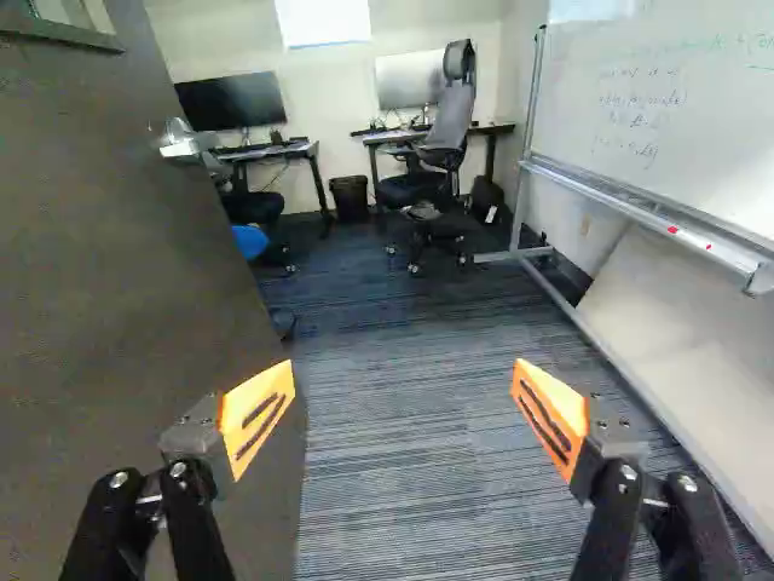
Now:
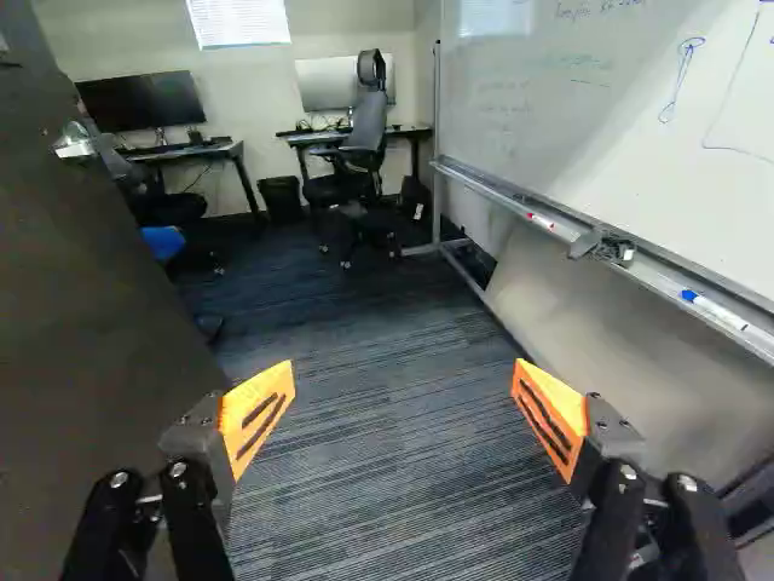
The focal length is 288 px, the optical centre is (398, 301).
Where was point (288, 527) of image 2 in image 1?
[357, 560]
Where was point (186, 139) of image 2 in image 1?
[268, 139]
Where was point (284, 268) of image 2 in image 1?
[352, 268]
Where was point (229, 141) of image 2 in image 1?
[306, 141]
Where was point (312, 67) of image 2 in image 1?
[392, 63]
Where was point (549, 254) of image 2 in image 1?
[679, 277]
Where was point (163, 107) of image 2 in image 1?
[249, 107]
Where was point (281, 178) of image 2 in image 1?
[351, 177]
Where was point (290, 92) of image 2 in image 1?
[367, 91]
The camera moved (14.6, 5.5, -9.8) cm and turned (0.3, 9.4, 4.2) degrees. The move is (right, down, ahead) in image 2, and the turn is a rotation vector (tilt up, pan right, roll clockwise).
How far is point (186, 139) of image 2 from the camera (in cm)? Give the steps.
Match in image 1: (268, 139)
Lens distortion: small
With the camera's turn undone = (268, 139) rotated by (-0.3, -9.4, -4.2) degrees = (193, 138)
Disparity in x = 193 - 186 = 7 px, too small to triangulate
Depth by eye: about 252.1 cm
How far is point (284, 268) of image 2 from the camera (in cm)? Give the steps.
Match in image 1: (352, 268)
Lens distortion: small
With the camera's turn undone = (352, 268) rotated by (-0.3, -9.4, -4.2) degrees = (299, 274)
Disparity in x = 299 - 284 = 15 px
Pixels from centre = 299 - 398 = -99 px
Depth = (focal length * move right - pixels from centre * move ahead) / disparity = (288 * 14.6 - (-99) * (-9.8)) / 15 = (4204.8 - 970.2) / 15 = 3234.6 / 15 = 215.6 cm
